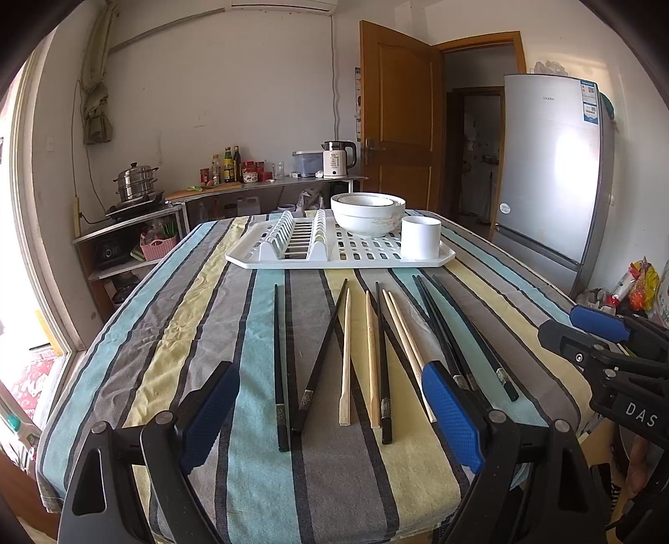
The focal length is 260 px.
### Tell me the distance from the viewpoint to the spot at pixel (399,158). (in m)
1.641 m

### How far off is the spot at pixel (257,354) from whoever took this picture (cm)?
23.7 cm

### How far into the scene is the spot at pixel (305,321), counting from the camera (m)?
0.281 m

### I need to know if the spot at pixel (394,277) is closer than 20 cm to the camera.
no

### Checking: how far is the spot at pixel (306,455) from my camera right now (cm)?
14.9 cm

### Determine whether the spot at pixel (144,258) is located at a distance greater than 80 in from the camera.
no

